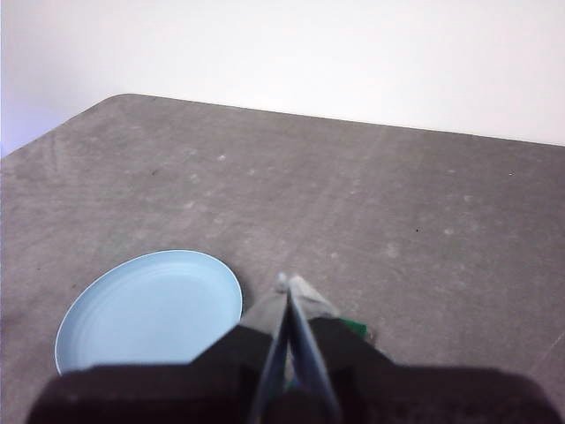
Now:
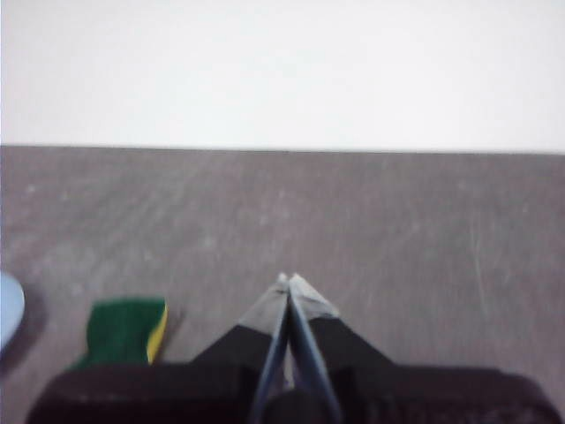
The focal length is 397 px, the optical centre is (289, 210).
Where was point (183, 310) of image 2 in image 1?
[374, 327]
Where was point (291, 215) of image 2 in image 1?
[481, 228]
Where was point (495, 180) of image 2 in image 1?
out of view
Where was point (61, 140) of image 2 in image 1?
[239, 101]
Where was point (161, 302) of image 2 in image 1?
[362, 324]
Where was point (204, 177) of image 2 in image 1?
[380, 163]
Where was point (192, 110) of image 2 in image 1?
[371, 83]
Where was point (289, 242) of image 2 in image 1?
[480, 265]
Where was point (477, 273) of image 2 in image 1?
out of view
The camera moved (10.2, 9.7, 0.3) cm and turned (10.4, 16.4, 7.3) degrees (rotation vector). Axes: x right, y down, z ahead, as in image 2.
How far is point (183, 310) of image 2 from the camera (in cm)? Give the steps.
In image 1: (374, 327)
Lens distortion: small
Corrected for the turn = (374, 327) rotated by (-10.4, -16.4, -7.3) degrees = (280, 401)
Shift in x = 280 - 183 = 97 px
Pixels from centre = 280 - 289 = -9 px
Depth = (focal length * move right - pixels from centre * move ahead) / shift = (397 * 10.2 - (-9) * 0.3) / 97 = (4049.4 - (-2.7)) / 97 = 4052.1 / 97 = 41.8 cm
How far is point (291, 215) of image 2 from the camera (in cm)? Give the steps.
In image 1: (481, 228)
Lens distortion: small
Corrected for the turn = (481, 228) rotated by (-10.4, -16.4, -7.3) degrees = (362, 281)
Shift in x = 362 - 291 = 71 px
Pixels from centre = 362 - 289 = 73 px
Depth = (focal length * move right - pixels from centre * move ahead) / shift = (397 * 10.2 - 73 * 0.3) / 71 = (4049.4 - 21.9) / 71 = 4027.5 / 71 = 56.7 cm
